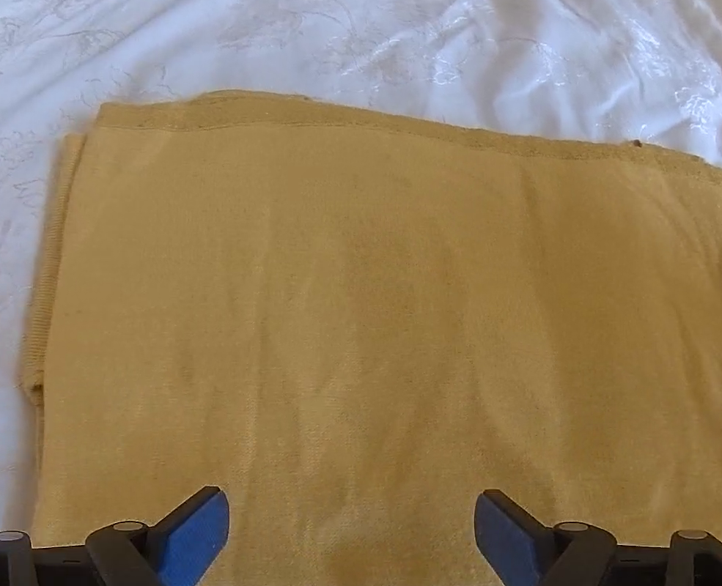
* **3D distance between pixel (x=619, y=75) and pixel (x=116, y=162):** 33.5 centimetres
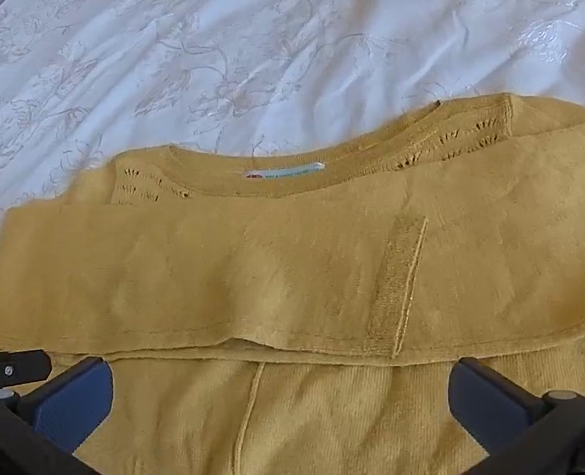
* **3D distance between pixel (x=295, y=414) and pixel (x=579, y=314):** 14.9 centimetres
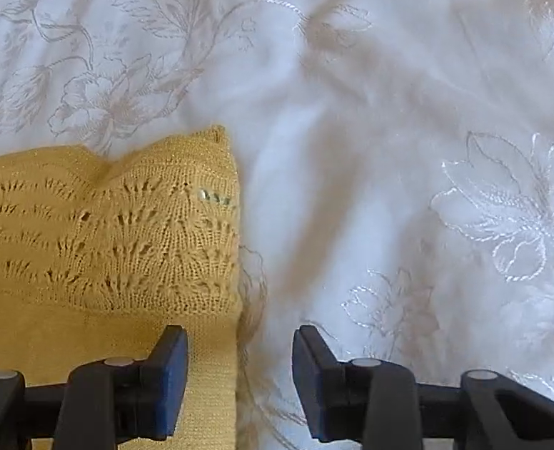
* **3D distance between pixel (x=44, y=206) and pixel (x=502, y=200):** 19.1 centimetres
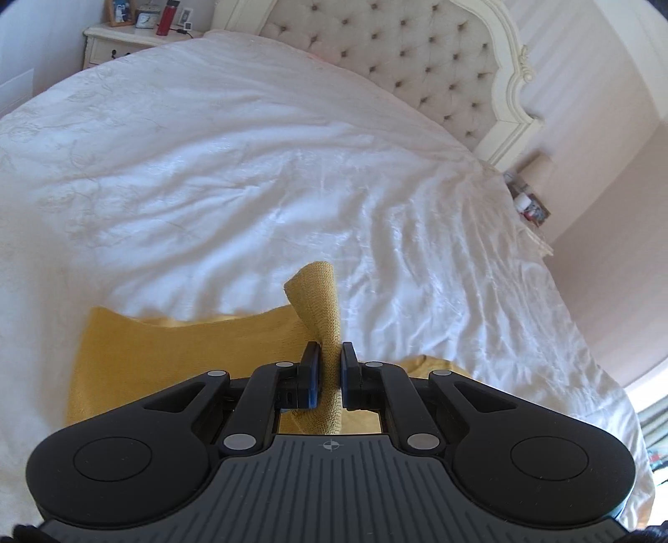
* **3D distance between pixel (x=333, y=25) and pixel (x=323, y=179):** 110.3 centimetres
